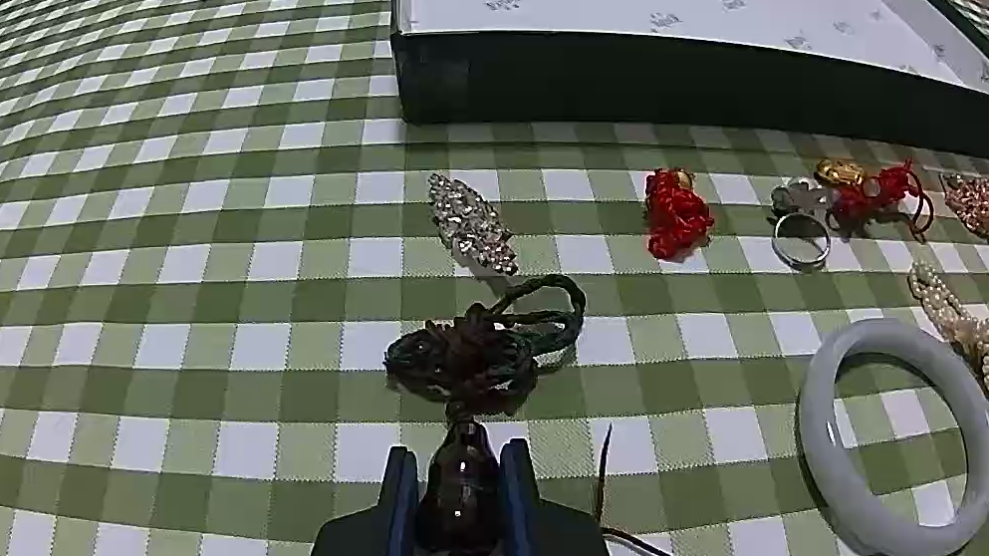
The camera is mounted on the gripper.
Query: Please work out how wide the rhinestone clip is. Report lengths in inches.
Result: 0.7
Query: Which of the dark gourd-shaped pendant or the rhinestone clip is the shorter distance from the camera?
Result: dark gourd-shaped pendant
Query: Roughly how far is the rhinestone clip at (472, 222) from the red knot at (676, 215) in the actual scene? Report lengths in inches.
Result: 2.3
